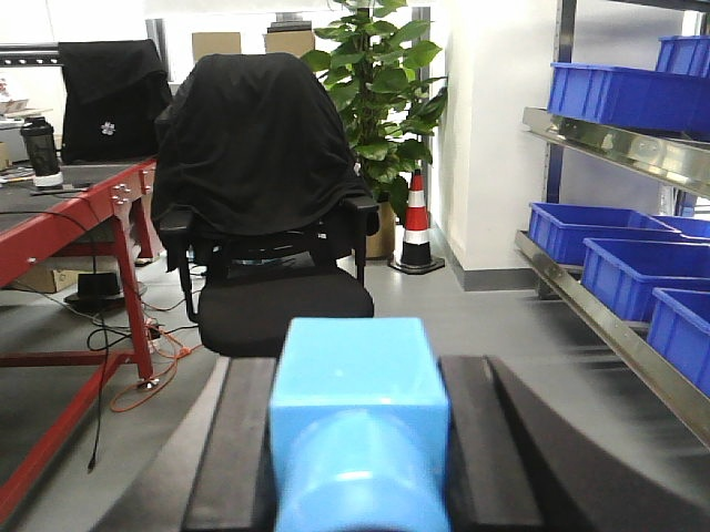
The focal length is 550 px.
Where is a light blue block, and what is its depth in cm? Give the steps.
Position in the image: (361, 410)
Edges: (269, 426), (448, 424)
Size in pixels = sqrt((448 - 269)^2 + (426 - 424)^2) = 179 px
Real size: about 2.8 cm
Distance from the camera = focal length * real size / size in pixels = 550 * 2.8 / 179 = 8.6 cm
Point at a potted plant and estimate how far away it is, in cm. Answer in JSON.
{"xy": [377, 100], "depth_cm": 264.0}
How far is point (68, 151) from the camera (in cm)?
205.3
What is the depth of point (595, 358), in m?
1.970
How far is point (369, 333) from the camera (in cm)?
10.5
